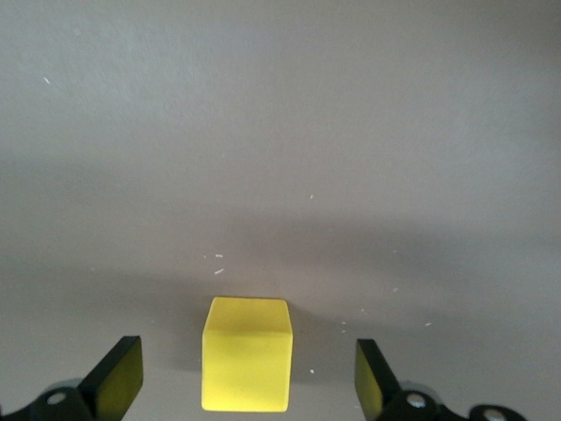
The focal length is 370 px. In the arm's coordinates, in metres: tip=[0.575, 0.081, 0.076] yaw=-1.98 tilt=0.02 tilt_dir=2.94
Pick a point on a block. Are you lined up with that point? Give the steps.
Block: at (248, 366)
Where the gripper would land: (258, 287)
Error right in the image ≈ -0.004 m
Error up in the image ≈ -0.029 m
Image right, in the arm's axes = (cos(yaw), sin(yaw)) = (cos(-1.98), sin(-1.98)) = (-0.398, -0.917)
Image up, in the arm's axes = (-sin(yaw), cos(yaw)) = (0.917, -0.398)
Move = error right · image right + error up · image up = -0.004 · (-0.398, -0.917) + (-0.029) · (0.917, -0.398) = (-0.025, 0.015) m
Goal = tip + move = (0.575, 0.081) + (-0.025, 0.015) = (0.550, 0.096) m
Distance to move = √((-0.025)² + 0.015²) = 0.029 m
Lined up (within 0.02 m)? 0.029 ≥ 0.02, so no
